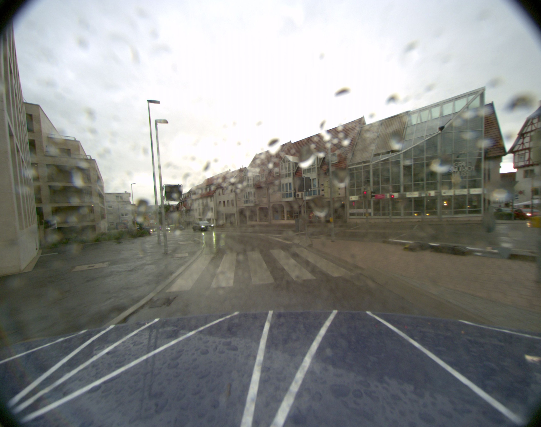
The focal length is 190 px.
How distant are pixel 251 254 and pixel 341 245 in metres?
4.30

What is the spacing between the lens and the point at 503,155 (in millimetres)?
18037

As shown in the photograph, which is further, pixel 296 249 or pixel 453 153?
pixel 453 153

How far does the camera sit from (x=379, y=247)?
7985 mm

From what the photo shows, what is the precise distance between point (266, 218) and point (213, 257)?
2829 cm

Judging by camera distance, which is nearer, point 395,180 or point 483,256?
point 483,256

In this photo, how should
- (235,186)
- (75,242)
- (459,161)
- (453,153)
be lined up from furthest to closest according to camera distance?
(235,186), (459,161), (75,242), (453,153)

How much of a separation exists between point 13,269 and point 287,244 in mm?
9811

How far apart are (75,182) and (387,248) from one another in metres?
38.7

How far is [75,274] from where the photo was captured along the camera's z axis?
616cm

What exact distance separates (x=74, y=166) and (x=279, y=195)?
30.4 m

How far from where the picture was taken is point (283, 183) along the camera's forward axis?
2788cm

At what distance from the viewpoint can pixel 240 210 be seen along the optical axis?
3976 centimetres

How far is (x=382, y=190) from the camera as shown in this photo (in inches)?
757

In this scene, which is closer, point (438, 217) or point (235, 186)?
point (438, 217)

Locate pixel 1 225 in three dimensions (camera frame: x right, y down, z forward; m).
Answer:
(-8.14, 0.29, 5.73)

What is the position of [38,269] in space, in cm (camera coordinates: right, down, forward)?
(-879, 203, 716)

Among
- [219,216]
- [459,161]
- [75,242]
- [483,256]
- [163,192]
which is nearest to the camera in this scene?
[483,256]

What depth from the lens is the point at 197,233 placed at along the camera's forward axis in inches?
932

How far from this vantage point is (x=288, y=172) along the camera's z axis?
2704 cm

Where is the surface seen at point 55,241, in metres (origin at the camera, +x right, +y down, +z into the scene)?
(-20.85, 2.46, 18.34)

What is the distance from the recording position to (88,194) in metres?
32.5

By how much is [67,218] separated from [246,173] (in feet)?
93.0
